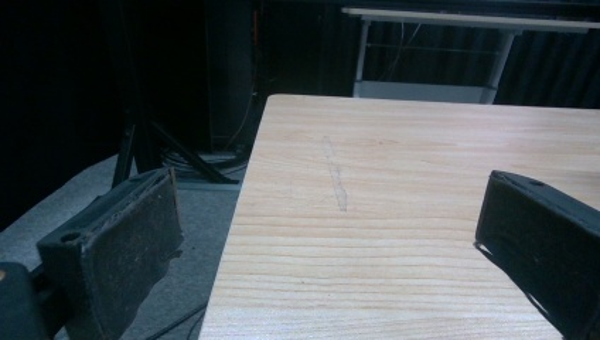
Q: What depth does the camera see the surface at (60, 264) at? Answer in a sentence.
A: The estimated depth of the surface at (60, 264) from the camera is 6 centimeters.
